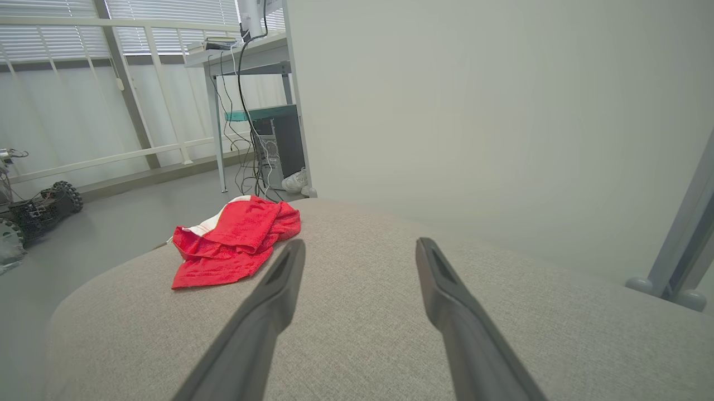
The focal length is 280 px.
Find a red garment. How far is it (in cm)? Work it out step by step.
Position in the image: (226, 249)
Opposite edges: (178, 268), (297, 210)
Size in pixels = √((297 − 178)² + (268 − 210)²) = 132 px
Physical size ≈ 18.4 cm
Distance = focal length × physical size ÷ size in pixels = 280 × 18.4 ÷ 132 = 39.0 cm
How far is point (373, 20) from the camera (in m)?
0.659
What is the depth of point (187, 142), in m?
2.115
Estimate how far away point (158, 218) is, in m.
1.589
